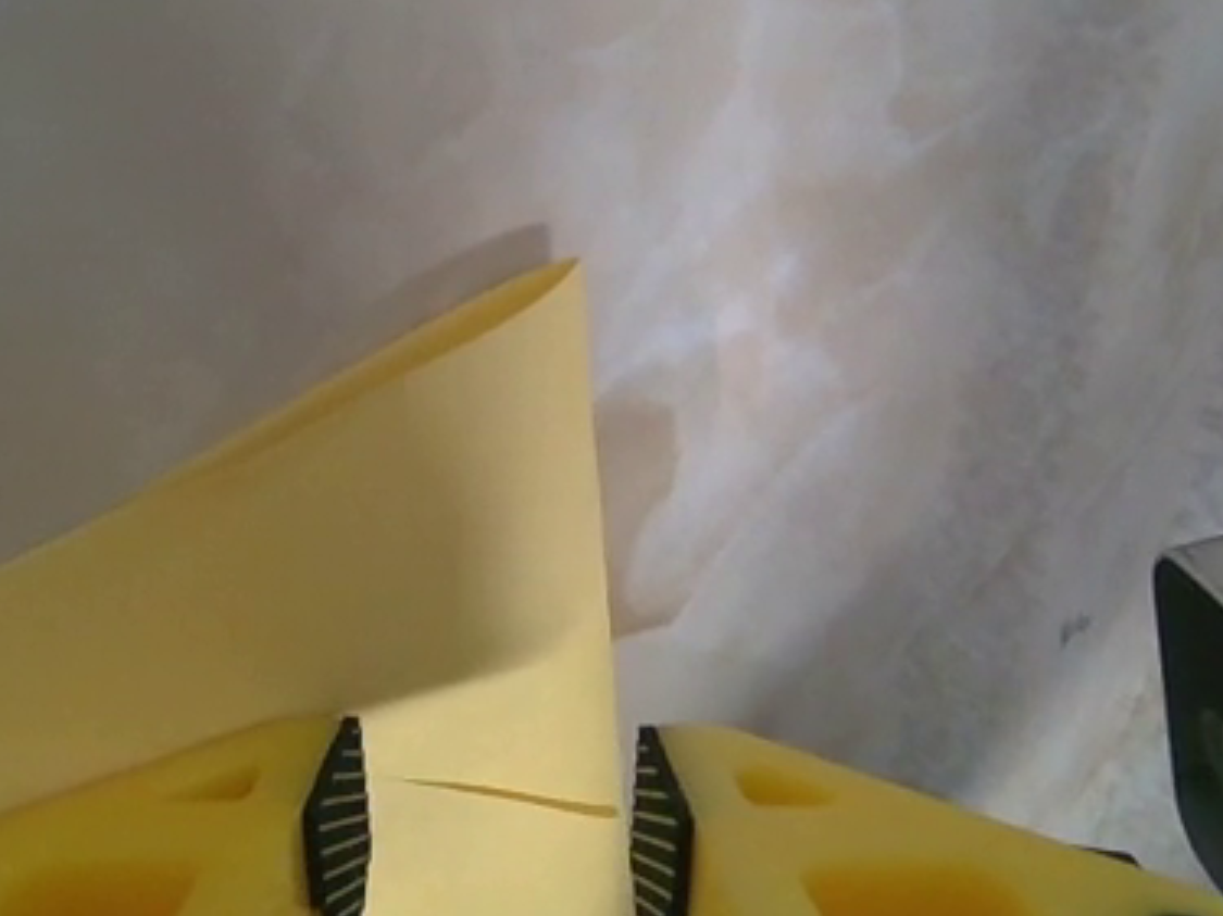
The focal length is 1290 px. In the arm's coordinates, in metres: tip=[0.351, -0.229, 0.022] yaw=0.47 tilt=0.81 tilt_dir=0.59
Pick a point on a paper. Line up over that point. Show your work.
Paper: at (350, 536)
Going straight down, the gripper lands at: (416, 727)
Error right in the image ≈ -0.005 m
Error up in the image ≈ 0.019 m
Image right, in the arm's axes = (cos(yaw), sin(yaw)) = (cos(0.47), sin(0.47)) = (0.892, 0.453)
Image up, in the arm's axes = (-sin(yaw), cos(yaw)) = (-0.453, 0.892)
Move = error right × image right + error up × image up = -0.005 × (0.892, 0.453) + 0.019 × (-0.453, 0.892) = (-0.013, 0.015) m
Target = tip + move = (0.351, -0.229) + (-0.013, 0.015) = (0.338, -0.214) m
Length of the move = √((-0.013)² + 0.015²) = 0.01985 m
Already lined up (within 0.02 m)? 0.01985 < 0.02, so yes
